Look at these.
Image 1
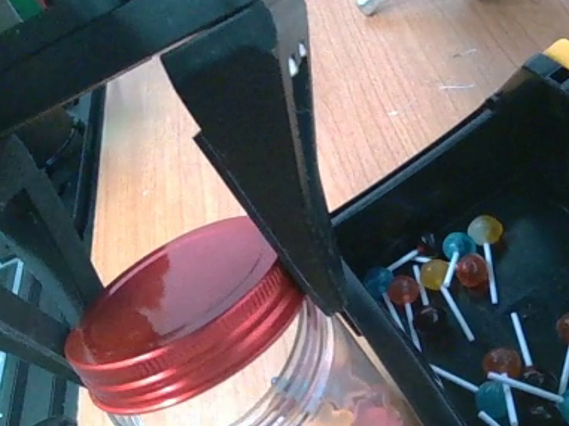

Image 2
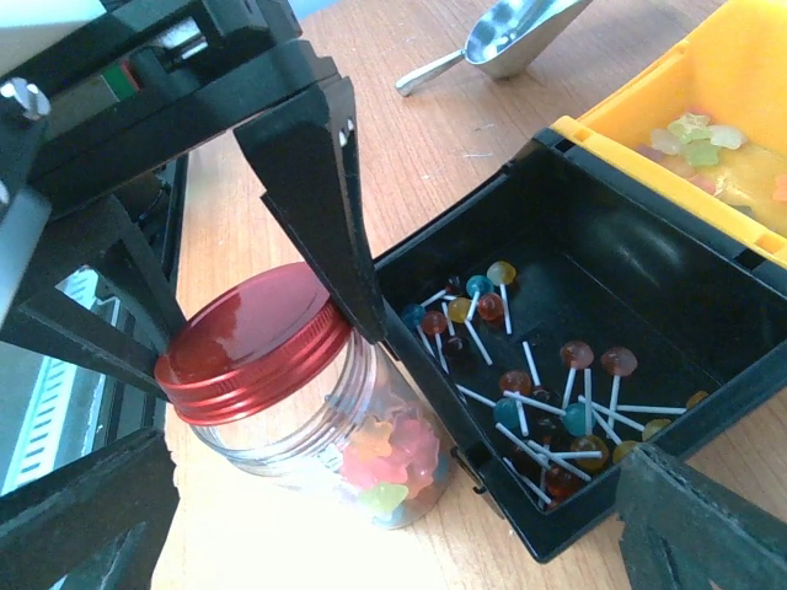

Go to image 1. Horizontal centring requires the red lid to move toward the right.
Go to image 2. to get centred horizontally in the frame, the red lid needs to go right.
